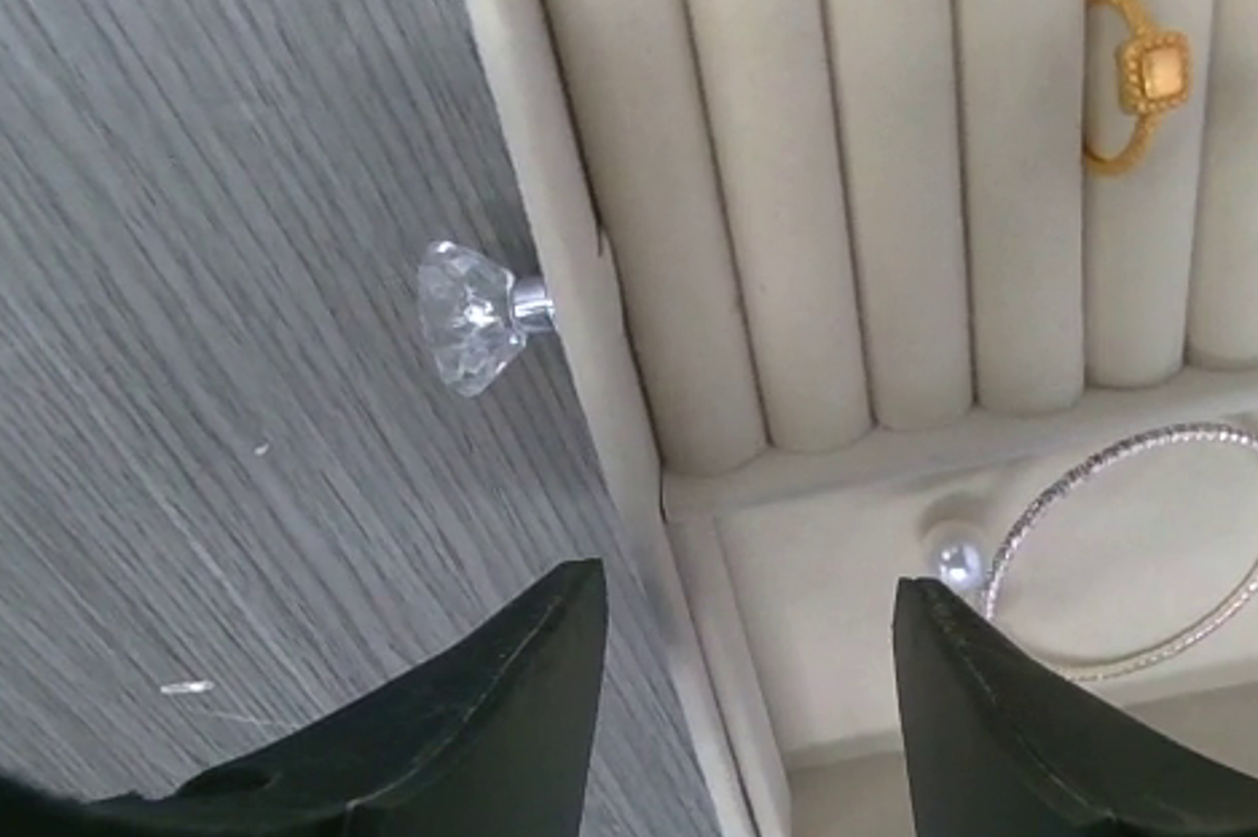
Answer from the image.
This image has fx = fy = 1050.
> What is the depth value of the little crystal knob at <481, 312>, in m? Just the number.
0.143
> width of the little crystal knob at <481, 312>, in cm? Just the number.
1.8
